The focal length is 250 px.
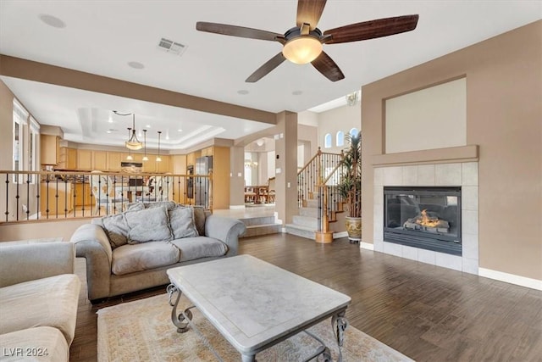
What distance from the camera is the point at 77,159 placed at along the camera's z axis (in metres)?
9.81

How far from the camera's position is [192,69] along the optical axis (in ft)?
13.1

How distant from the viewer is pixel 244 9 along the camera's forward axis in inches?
106

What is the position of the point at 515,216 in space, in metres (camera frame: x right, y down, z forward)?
(2.96, 0.43, 3.04)

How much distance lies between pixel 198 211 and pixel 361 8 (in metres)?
3.26

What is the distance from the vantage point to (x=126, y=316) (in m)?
2.24

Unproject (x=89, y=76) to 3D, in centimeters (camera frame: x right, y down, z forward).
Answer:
(-294, -169, 407)

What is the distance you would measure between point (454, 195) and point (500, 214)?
0.56m

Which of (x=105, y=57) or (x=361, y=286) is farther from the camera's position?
(x=105, y=57)

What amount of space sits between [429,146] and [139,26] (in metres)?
4.31

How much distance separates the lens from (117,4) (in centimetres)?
257

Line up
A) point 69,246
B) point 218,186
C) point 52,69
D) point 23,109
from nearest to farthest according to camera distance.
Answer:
point 69,246 < point 52,69 < point 23,109 < point 218,186

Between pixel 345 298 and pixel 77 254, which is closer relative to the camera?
pixel 345 298

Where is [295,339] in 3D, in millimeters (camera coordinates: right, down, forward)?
(181, 1190, 1890)

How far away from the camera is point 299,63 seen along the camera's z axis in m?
2.30

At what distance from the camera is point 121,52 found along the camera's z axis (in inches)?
136

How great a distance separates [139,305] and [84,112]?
5.67 metres

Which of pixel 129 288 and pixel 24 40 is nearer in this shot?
pixel 129 288

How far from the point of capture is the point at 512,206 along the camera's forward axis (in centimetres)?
307

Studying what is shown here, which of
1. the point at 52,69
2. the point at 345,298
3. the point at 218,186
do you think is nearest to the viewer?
the point at 345,298

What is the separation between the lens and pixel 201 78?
433 centimetres

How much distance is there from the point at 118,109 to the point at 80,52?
1691 mm

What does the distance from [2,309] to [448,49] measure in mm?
5171
